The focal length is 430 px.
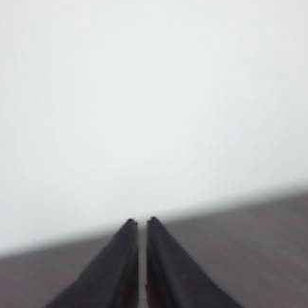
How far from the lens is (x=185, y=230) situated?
2.675 ft

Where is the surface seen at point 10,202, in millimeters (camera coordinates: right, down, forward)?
(-241, 81, 735)

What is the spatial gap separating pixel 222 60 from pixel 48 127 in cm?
32.5

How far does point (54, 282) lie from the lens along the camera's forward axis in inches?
27.43

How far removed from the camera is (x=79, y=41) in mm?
676

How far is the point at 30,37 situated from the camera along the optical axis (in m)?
0.649

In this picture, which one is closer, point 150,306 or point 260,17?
point 150,306

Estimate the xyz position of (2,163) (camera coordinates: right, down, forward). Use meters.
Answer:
(-0.248, 0.016, 0.707)

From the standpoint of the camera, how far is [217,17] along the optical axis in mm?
733

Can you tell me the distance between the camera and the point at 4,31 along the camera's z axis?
635 mm

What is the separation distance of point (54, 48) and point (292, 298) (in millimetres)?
510

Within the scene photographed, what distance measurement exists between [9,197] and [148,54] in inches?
13.16

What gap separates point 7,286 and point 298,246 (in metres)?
0.479

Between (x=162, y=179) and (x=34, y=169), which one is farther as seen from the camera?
(x=162, y=179)

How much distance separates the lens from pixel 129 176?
78.9 cm

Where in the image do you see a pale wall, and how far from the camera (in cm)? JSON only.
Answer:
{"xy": [136, 40], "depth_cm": 70.3}

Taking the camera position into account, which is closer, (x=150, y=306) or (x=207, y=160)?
(x=150, y=306)

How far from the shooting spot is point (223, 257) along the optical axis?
2.395 ft
